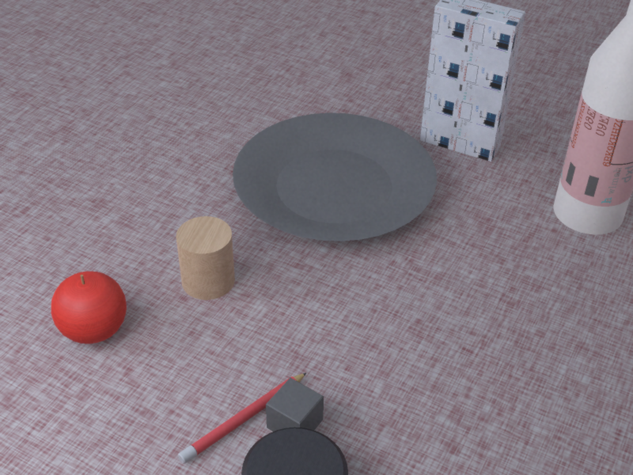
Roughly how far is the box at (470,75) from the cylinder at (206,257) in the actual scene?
It comes to 37.1 cm.
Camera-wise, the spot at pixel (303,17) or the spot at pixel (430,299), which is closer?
The spot at pixel (430,299), I think.
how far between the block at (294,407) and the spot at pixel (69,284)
Roughly 23.9 cm in a straight line.
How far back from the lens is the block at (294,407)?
I'd estimate 76.6 cm.
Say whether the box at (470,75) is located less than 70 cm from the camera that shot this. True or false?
False
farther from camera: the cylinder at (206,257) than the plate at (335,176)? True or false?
False
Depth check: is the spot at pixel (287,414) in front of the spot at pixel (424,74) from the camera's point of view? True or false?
True
